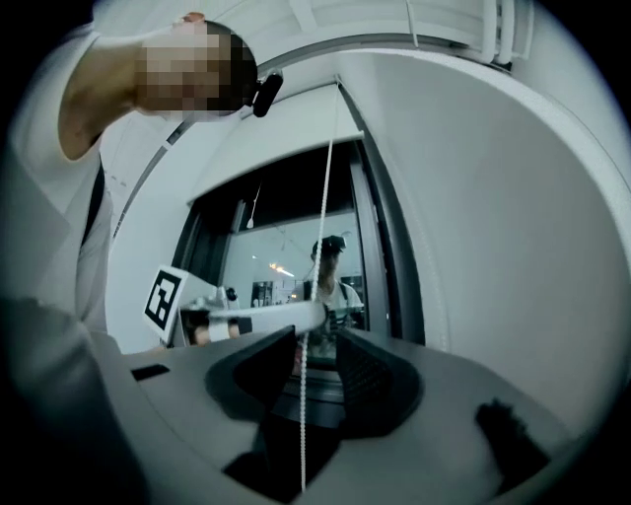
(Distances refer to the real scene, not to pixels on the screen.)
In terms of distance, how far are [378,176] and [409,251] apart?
0.182 meters

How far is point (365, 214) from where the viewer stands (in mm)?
311

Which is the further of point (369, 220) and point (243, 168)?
point (243, 168)

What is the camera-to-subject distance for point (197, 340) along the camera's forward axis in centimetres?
10.5

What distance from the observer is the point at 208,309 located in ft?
0.358

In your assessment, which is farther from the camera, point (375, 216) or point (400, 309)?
point (375, 216)

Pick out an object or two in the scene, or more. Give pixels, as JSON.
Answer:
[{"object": "window", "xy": [287, 248]}, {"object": "chain strand", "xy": [322, 216]}]

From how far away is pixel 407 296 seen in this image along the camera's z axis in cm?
20.5

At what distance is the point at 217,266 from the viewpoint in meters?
0.602

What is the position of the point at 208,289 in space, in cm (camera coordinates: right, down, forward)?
(-12.1, 4.2, 14.3)

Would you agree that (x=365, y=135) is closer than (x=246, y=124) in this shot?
Yes

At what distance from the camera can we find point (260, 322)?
0.107 metres

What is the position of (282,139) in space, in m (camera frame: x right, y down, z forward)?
(-0.120, -0.393, 0.443)

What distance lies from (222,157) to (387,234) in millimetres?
776

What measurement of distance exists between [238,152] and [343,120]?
17.44 inches

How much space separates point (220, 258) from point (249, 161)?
17.56 inches

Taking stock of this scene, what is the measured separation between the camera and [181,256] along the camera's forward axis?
469mm

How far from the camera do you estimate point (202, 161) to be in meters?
0.566
